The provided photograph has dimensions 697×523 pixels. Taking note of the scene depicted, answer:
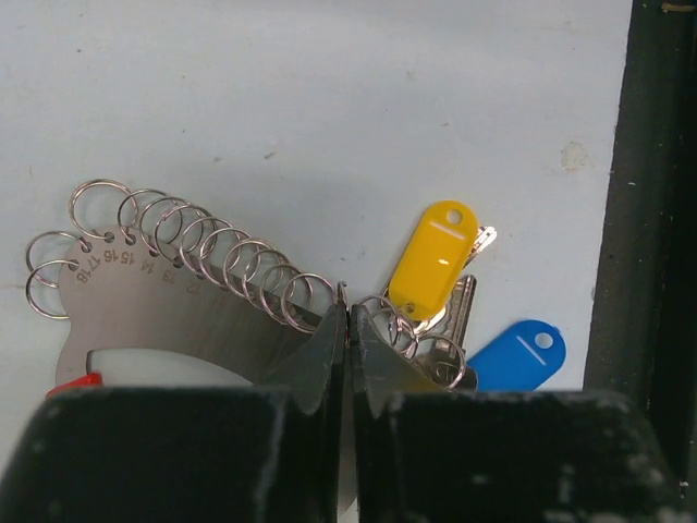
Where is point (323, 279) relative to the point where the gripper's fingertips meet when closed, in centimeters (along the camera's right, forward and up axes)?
(-0.9, 1.6, 1.2)

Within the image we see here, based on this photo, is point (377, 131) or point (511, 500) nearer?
point (511, 500)

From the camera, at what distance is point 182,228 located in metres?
0.167

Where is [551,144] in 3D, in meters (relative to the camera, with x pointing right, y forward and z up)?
(0.080, 0.170, 0.048)

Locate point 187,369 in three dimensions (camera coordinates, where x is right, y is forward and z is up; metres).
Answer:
(-0.064, 0.164, -0.041)

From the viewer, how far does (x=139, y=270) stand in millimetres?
164

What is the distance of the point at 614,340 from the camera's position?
0.592 feet

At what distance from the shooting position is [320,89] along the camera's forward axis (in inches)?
6.67

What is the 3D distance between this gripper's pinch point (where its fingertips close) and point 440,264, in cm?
4.2

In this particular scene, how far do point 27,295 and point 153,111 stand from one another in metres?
0.087

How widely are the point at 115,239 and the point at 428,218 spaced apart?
12.2 centimetres

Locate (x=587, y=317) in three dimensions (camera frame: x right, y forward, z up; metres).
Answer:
(0.092, 0.166, -0.021)

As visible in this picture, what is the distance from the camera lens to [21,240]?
0.166m

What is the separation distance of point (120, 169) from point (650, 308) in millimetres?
228

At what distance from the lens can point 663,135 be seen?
7.23 inches

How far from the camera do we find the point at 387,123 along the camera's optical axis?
0.169 meters

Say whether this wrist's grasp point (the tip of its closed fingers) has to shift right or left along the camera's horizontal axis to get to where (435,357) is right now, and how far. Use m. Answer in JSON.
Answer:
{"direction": "right", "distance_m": 0.034}

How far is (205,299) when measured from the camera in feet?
0.538

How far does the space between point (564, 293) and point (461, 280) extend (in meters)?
0.041

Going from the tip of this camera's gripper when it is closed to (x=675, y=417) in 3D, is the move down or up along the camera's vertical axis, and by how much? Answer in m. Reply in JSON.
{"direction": "down", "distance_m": 0.044}

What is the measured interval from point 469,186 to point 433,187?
0.014 metres

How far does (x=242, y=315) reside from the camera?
0.164 metres

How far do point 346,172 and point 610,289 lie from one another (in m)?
0.123

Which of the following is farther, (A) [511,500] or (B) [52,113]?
(B) [52,113]
